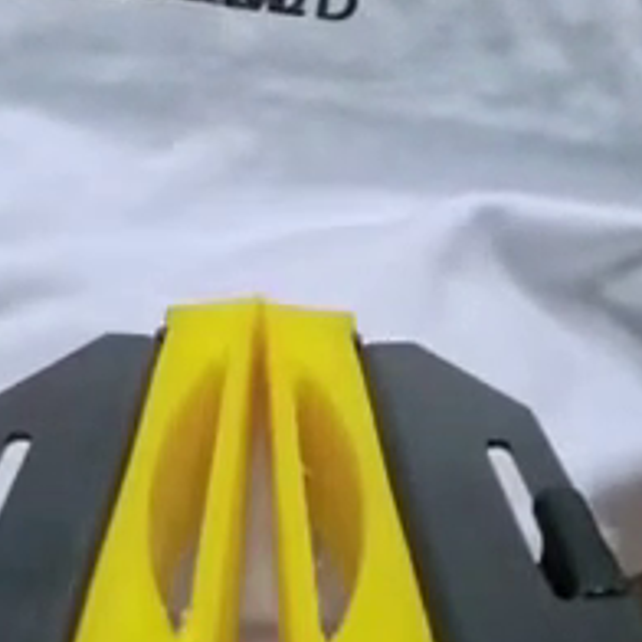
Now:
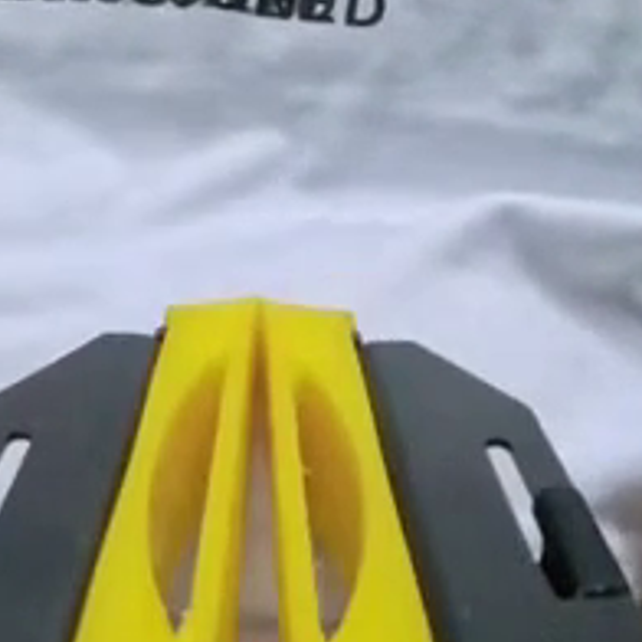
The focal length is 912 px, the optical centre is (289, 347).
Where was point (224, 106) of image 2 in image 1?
[192, 100]
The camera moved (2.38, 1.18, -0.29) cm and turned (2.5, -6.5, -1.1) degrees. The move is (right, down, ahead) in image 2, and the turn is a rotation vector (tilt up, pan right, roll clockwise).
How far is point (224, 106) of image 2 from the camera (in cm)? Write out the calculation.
Same point in image 1: (192, 100)
Lens distortion: small
Corrected for the turn = (192, 100) rotated by (-2.5, 6.5, 1.1) degrees = (301, 143)
Parallax in x = 301 - 224 = 77 px
Pixels from centre = 301 - 289 = 12 px
Depth = (focal length * move right - pixels from centre * move ahead) / parallax = (912 * 2.38 - 12 * (-0.29)) / 77 = (2170.56 - (-3.48)) / 77 = 2174.04 / 77 = 28.2 cm
